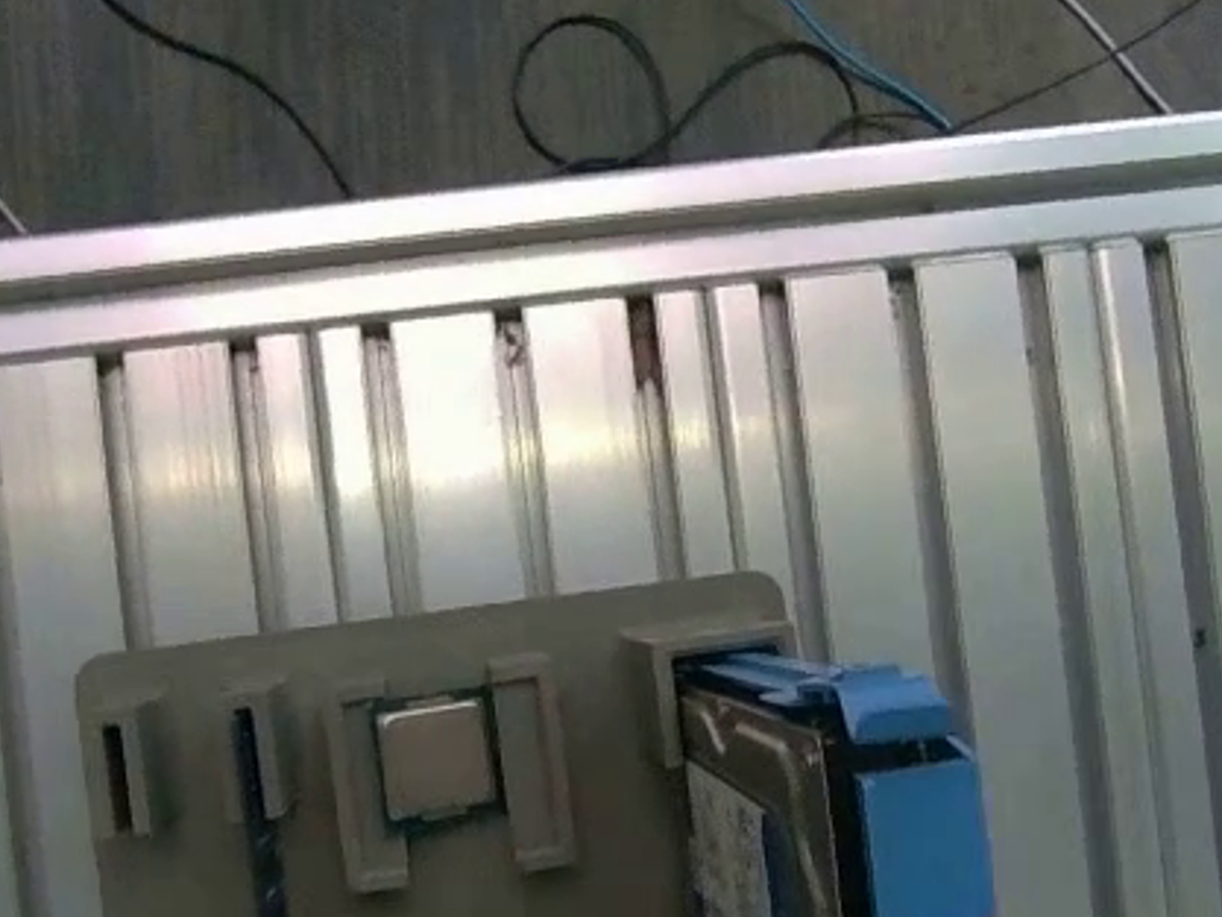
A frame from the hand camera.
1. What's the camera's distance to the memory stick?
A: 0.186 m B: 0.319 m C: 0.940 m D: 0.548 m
B
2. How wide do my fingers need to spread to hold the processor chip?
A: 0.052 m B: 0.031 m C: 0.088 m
B
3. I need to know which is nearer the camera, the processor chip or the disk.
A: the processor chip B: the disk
B
